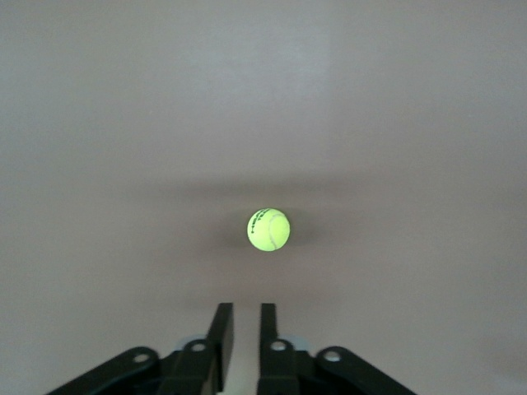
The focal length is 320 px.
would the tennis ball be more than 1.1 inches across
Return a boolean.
True

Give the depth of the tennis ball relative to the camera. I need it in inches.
Approx. 18.5 inches

